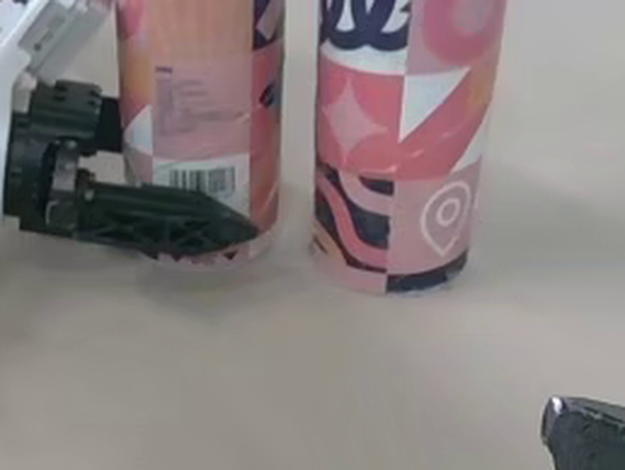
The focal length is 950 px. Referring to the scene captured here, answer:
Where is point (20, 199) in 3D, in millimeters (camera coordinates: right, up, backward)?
(-114, 14, -364)

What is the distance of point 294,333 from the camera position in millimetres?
361

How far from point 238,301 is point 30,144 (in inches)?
4.02

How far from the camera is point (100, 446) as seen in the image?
0.302m

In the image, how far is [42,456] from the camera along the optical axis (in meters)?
0.296

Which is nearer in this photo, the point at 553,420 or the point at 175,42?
the point at 553,420

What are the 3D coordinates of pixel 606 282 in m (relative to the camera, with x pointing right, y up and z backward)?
(0.114, -0.020, -0.399)

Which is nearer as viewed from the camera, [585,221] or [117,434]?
[117,434]

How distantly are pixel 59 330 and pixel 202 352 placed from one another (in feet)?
0.187

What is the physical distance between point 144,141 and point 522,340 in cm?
16.1

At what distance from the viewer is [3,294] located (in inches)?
14.68

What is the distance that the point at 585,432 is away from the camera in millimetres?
100

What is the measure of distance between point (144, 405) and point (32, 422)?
0.128 ft

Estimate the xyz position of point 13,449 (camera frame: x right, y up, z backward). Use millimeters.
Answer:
(-98, -70, -297)

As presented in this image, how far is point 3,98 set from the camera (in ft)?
1.182

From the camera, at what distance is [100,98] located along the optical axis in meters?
0.384

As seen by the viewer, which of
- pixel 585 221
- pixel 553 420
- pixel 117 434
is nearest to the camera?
pixel 553 420

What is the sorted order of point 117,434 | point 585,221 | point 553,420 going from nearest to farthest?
point 553,420, point 117,434, point 585,221

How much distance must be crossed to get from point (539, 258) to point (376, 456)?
0.461 feet

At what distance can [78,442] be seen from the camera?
30.3 cm

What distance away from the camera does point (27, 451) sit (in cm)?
29.8

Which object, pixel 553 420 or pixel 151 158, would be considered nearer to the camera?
pixel 553 420

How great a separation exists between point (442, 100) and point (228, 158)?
0.273 ft
